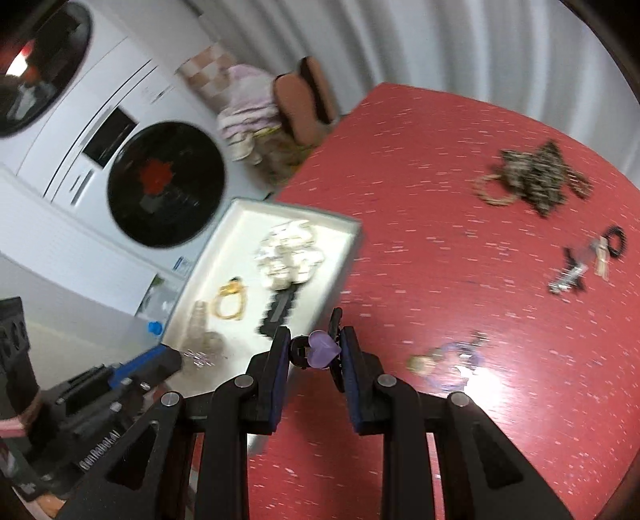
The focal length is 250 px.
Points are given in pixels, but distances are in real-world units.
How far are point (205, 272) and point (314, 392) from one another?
0.234 metres

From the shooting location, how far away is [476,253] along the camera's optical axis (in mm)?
219

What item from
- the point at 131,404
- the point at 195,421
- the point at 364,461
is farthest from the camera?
the point at 364,461

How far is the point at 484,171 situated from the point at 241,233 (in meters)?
0.359

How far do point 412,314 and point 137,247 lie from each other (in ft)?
3.125

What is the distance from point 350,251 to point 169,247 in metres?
0.881

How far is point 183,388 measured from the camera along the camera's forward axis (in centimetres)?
29.4

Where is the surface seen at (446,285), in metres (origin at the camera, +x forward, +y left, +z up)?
(0.222, -0.133, -0.011)

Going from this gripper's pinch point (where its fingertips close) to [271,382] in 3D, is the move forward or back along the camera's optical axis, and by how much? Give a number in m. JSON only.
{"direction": "back", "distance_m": 0.049}

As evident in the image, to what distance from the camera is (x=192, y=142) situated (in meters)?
0.730

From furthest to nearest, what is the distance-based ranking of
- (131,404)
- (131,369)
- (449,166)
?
1. (449,166)
2. (131,369)
3. (131,404)

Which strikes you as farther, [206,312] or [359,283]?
[206,312]

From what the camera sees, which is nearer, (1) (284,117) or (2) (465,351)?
(2) (465,351)

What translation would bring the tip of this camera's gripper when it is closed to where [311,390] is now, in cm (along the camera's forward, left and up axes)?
(10.6, 0.4, -8.4)

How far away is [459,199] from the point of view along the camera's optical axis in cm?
24.7

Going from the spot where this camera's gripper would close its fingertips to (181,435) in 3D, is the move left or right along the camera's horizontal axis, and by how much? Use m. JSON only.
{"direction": "left", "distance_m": 0.042}

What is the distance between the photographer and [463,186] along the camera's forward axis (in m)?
0.250

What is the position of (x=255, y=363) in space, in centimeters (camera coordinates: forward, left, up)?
(9.3, 2.3, -3.6)

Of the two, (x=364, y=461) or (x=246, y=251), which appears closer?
(x=364, y=461)

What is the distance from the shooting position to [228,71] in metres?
0.515

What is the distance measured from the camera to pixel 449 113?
0.991ft

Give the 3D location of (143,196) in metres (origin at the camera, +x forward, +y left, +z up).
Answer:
(0.686, 0.604, 0.274)

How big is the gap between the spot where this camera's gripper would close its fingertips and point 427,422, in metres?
0.075

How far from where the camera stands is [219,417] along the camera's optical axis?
0.199ft

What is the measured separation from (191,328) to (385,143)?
0.401 metres

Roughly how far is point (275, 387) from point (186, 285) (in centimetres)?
29.9

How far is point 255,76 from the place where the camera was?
554mm
